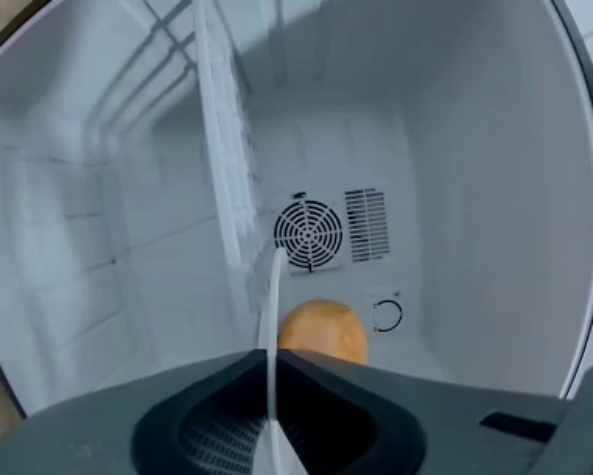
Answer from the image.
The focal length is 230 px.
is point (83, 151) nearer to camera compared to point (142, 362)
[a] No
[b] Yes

b

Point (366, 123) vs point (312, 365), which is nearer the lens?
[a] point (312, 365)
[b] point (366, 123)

a

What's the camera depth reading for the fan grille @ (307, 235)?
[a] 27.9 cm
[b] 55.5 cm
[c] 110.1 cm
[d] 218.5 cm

a

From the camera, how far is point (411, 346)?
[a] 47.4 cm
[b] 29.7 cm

b

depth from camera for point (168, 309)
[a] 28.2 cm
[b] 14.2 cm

a

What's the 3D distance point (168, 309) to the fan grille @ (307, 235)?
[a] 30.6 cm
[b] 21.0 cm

b

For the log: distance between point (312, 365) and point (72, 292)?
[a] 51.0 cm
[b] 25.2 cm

b

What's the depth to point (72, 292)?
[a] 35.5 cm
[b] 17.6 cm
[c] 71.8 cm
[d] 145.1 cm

b

